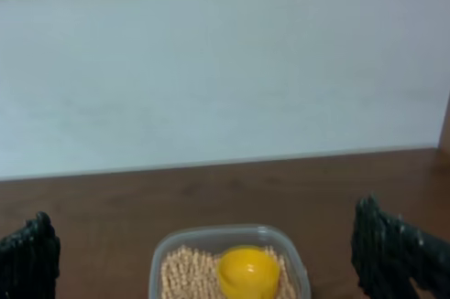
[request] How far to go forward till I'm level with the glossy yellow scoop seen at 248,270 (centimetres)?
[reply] Close to 16.3 centimetres.
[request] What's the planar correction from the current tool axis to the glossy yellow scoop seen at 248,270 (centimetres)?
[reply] You'd move 5.7 centimetres to the right and 20.2 centimetres down.
